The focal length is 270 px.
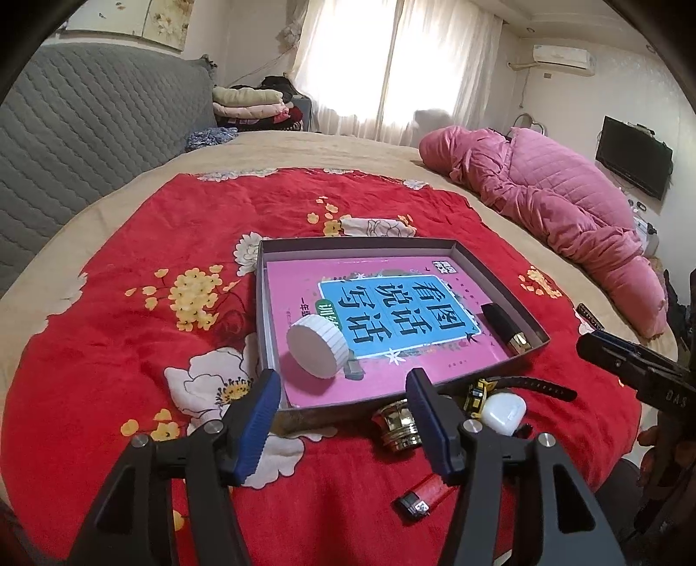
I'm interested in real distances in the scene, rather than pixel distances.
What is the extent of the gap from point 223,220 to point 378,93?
2.698m

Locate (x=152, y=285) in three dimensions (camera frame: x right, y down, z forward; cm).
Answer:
(-22.1, -2.2, 24.7)

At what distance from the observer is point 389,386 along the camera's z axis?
0.712 ft

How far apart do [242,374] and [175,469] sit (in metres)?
0.146

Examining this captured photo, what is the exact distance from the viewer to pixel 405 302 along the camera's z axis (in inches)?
11.94

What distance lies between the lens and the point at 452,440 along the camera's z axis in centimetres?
7.0

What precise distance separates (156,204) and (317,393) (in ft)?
1.656

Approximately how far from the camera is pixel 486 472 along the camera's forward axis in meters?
0.053

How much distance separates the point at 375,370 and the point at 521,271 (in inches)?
15.74

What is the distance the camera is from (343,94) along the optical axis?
6.902 feet

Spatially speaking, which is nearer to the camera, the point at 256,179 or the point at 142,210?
the point at 142,210

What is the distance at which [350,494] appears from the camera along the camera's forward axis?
0.481ft

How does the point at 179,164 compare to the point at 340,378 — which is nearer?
the point at 340,378

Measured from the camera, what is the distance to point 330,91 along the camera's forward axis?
81.82 inches

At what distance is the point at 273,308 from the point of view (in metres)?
0.268

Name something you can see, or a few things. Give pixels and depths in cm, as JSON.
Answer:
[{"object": "pink quilt", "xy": [544, 192], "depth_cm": 64.0}, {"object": "white ribbed cap", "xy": [318, 346], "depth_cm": 19.2}, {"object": "gold cap", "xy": [398, 425], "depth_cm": 17.3}, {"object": "red lighter", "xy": [424, 496], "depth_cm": 13.9}, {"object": "shallow grey box", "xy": [357, 244], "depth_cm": 35.8}]

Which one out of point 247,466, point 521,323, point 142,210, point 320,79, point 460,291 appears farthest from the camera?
point 320,79

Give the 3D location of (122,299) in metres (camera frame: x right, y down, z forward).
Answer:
(-0.247, -0.005, 0.220)
